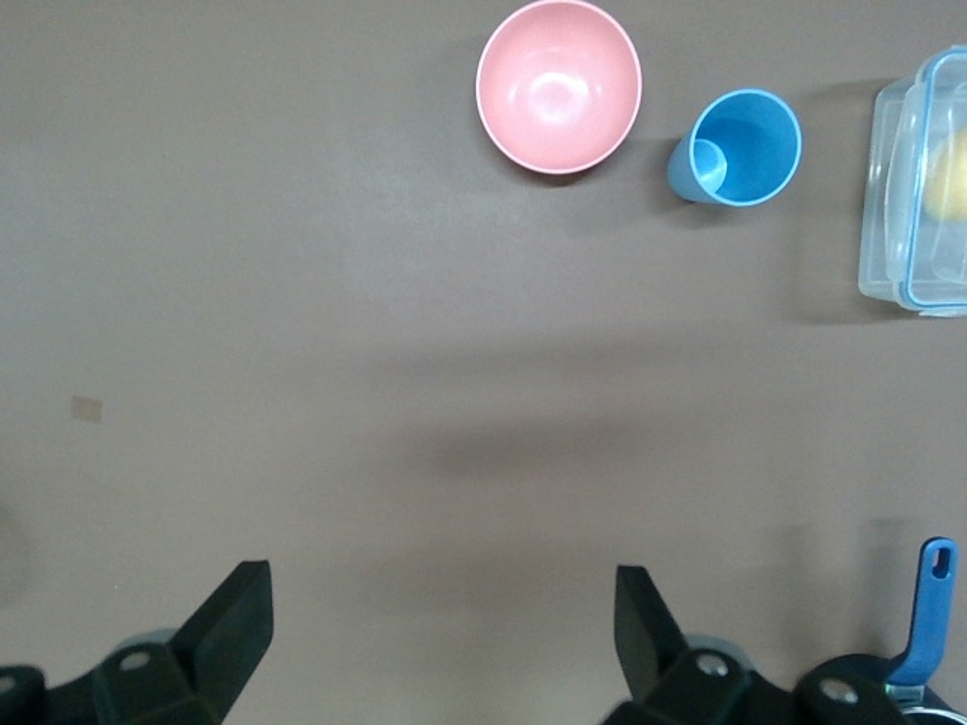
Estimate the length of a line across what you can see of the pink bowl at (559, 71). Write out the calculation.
Physical size ~ 13.5 cm
Edge pixels: (476, 86), (641, 86)
Apparent size = 641 - 476 = 165 px
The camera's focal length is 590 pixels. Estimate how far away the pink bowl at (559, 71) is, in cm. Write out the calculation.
Distance from the camera = focal length * physical size / apparent size = 590 * 13.5 / 165 = 48.3 cm
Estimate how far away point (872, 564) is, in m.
0.60
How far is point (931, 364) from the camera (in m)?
0.56
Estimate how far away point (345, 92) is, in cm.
52.4
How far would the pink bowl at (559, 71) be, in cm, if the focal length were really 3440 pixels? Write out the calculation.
Distance from the camera = focal length * physical size / apparent size = 3440 * 13.5 / 165 = 281.5 cm
